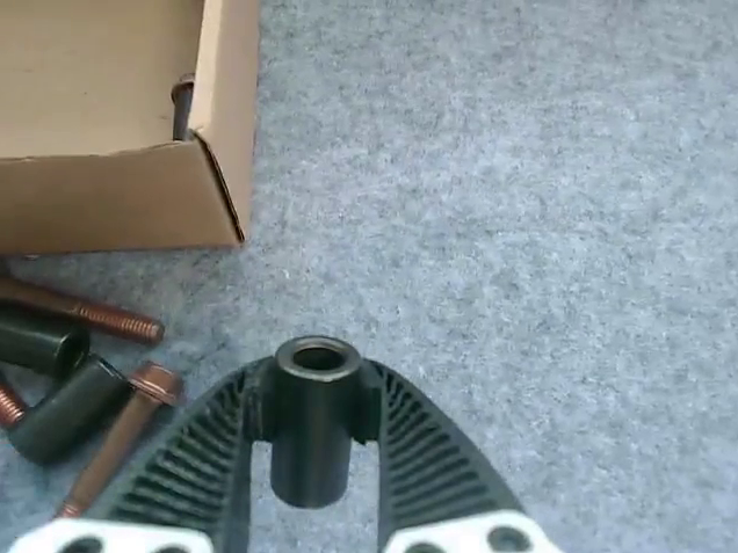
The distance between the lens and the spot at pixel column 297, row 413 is 11.1 cm.
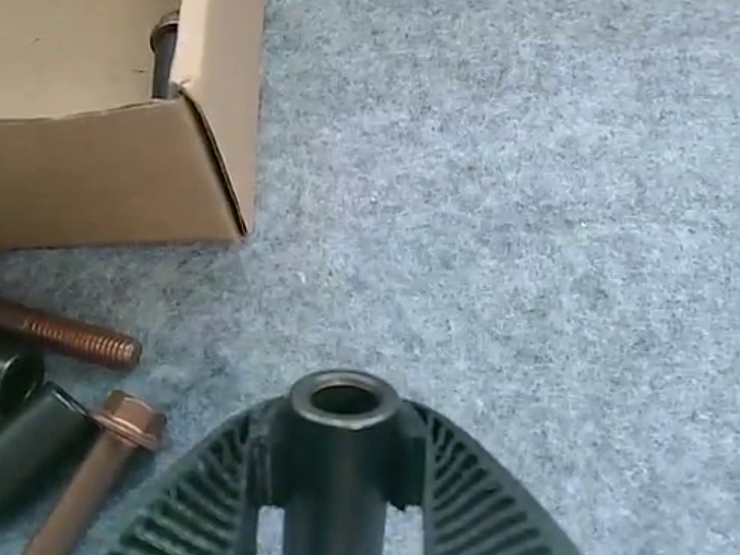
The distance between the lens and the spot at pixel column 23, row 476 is 17.0 cm.
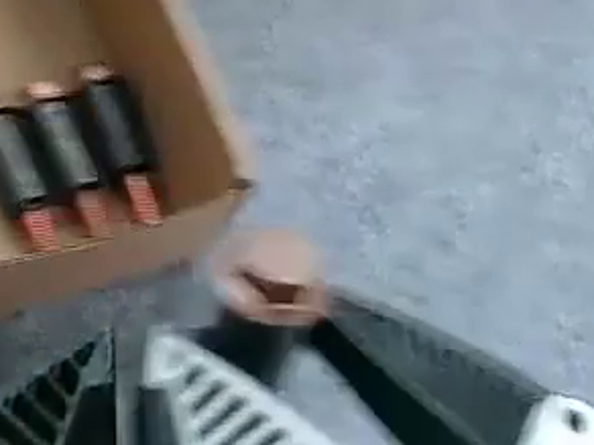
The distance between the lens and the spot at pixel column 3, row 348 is 29.4 cm.
